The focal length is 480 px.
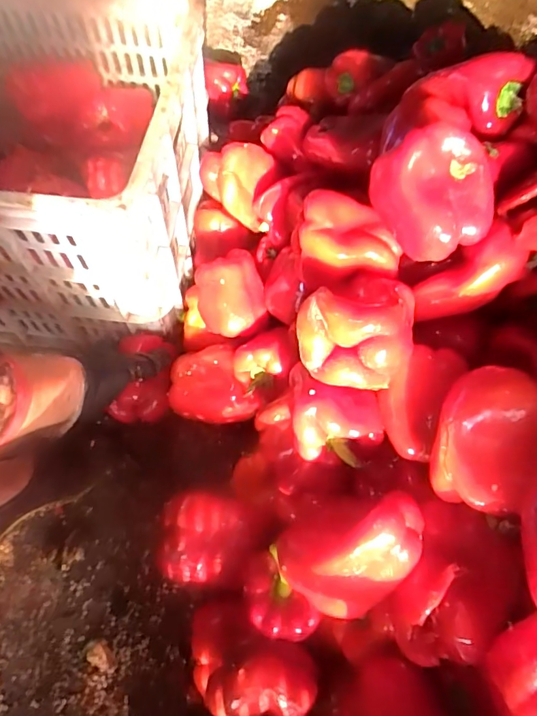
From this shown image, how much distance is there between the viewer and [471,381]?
0.354 metres

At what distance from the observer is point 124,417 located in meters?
0.573

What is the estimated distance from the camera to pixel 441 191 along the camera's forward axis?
0.385 metres

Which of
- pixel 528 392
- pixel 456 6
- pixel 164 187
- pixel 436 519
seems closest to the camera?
pixel 528 392

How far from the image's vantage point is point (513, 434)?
0.338 meters

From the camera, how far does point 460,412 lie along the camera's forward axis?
34.9cm

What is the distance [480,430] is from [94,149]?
0.546 meters

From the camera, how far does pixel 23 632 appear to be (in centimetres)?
51.1

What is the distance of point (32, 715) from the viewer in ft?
1.566

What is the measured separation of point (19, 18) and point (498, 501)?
2.390 feet

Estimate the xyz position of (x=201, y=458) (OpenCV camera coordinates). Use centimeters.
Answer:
(-8.2, 12.3, 58.6)

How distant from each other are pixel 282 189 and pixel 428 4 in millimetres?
805

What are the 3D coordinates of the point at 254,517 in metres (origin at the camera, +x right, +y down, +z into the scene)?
(-0.014, 0.160, 0.483)

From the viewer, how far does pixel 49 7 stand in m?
0.565

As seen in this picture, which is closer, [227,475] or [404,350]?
[404,350]

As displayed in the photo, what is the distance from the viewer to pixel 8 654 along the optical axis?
50.2cm

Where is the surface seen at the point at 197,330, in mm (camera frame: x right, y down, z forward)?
(-87, -33, 593)

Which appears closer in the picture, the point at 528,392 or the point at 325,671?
the point at 528,392

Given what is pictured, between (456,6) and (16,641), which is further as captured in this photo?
(456,6)

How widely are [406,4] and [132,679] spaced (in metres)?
1.306

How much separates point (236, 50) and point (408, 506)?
0.935 m

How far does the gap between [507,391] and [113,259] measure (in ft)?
1.204

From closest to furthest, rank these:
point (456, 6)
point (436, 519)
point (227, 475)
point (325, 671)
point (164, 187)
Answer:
point (436, 519) → point (325, 671) → point (164, 187) → point (227, 475) → point (456, 6)
